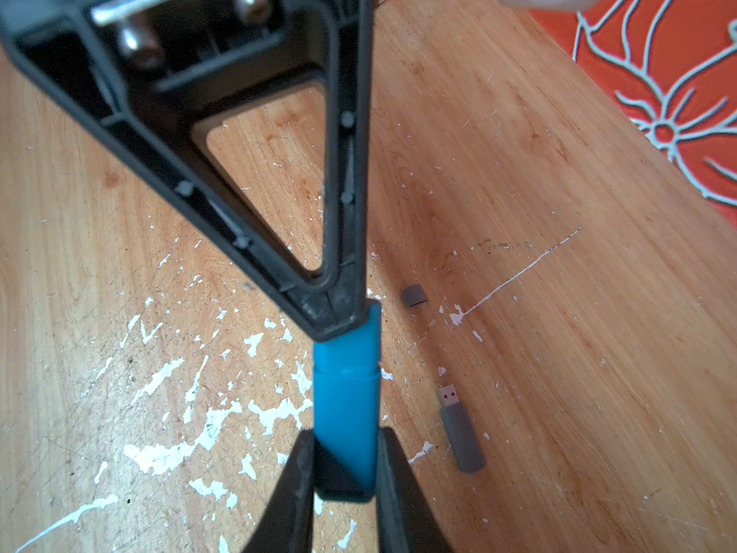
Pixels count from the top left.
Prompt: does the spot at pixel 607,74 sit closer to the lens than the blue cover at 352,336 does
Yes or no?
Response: No.

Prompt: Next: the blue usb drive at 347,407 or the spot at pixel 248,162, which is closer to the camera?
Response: For the blue usb drive at 347,407 versus the spot at pixel 248,162, closer to the camera is the blue usb drive at 347,407.

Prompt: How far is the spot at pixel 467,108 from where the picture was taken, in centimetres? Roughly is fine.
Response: From where the picture was taken, the spot at pixel 467,108 is about 38 cm away.

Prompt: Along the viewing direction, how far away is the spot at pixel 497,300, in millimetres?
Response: From the viewpoint of this photo, the spot at pixel 497,300 is 283 mm away.

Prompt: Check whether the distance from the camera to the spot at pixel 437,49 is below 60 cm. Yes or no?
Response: Yes.

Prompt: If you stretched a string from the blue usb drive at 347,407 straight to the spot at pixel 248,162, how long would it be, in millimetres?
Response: Going straight from the blue usb drive at 347,407 to the spot at pixel 248,162 covers 265 mm.

